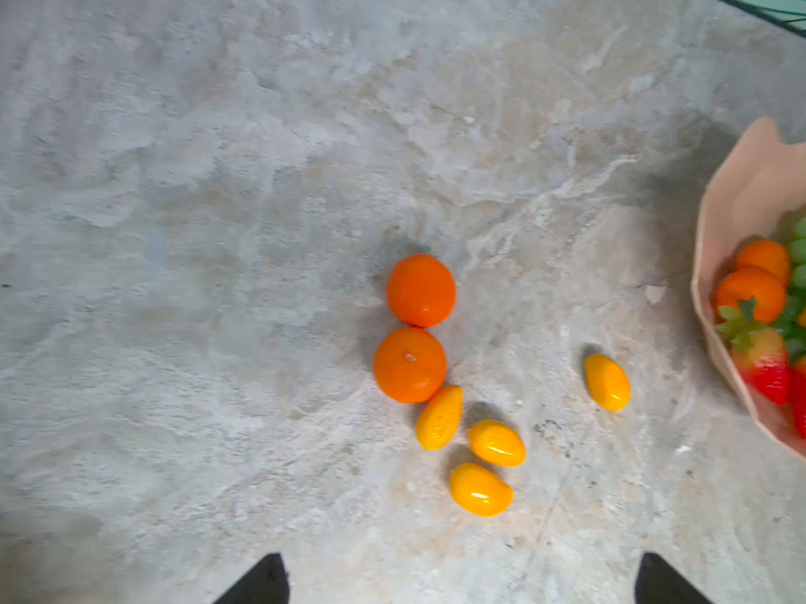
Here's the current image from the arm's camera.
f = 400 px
Relative to the jaws, the side-to-side position of the single kumquat at <608, 382> is 101 mm to the right.
Looking through the camera, the single kumquat at <608, 382> is about 267 mm away.
